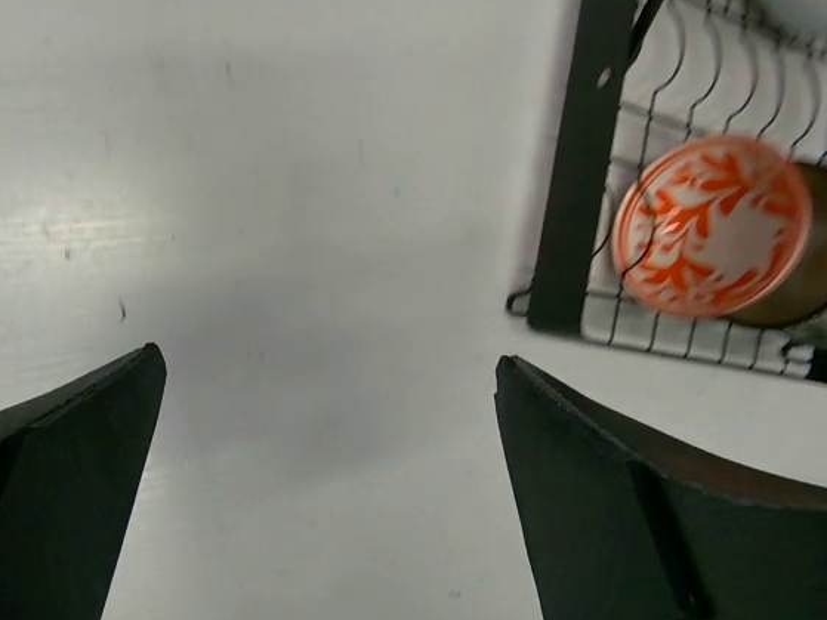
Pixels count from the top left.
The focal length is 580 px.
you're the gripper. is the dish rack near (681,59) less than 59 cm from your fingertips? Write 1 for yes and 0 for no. 1
